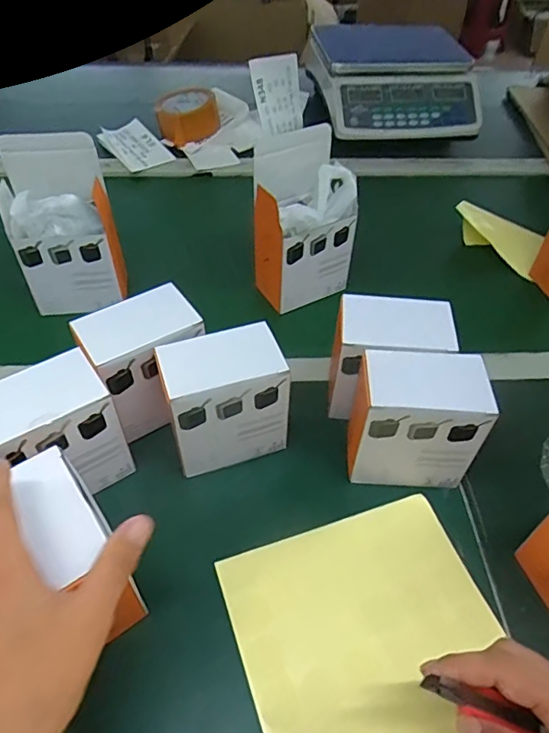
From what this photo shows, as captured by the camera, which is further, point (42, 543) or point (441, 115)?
point (441, 115)

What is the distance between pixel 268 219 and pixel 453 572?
14.86 inches

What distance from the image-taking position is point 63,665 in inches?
9.77

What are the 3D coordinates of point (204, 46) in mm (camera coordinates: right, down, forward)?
(-258, -1177, 1953)

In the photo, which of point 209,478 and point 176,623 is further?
point 209,478

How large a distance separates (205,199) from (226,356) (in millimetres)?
490

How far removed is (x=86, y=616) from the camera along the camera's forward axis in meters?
0.27

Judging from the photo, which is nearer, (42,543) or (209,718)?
(42,543)

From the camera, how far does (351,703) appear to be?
369 millimetres

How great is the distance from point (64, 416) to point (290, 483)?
0.21m

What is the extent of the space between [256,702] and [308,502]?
0.16m

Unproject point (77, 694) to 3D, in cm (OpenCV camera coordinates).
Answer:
(-9.1, 15.1, 24.5)

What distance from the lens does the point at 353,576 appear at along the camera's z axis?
0.43 meters

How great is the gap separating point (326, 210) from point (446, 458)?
0.890 ft

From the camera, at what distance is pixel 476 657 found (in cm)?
30.0

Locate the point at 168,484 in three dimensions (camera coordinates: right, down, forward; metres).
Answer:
(-0.098, 0.109, 0.490)

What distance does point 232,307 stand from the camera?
2.915 feet

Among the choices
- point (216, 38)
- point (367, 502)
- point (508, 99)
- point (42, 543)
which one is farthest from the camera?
point (216, 38)

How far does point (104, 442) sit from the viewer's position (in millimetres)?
433

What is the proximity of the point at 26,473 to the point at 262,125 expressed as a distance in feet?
2.32

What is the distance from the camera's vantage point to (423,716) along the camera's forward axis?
35.5 centimetres

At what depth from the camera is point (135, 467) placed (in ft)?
1.57

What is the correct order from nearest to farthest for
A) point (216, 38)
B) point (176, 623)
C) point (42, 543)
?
point (42, 543) < point (176, 623) < point (216, 38)
